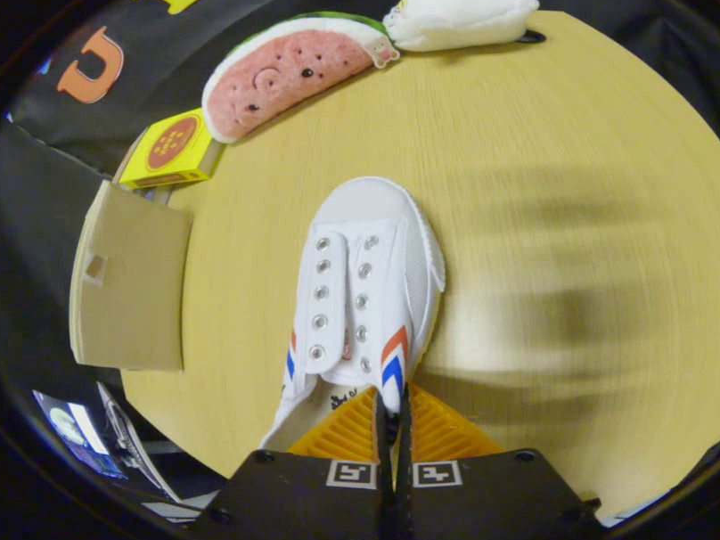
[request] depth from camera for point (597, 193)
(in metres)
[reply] 0.136 metres
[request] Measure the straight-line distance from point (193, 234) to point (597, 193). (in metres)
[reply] 0.485 metres
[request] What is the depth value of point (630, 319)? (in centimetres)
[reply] 10.8 centimetres
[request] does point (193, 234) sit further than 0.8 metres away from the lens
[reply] nope
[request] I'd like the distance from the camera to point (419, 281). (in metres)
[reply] 0.149 metres
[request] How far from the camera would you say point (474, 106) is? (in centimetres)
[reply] 20.4 centimetres
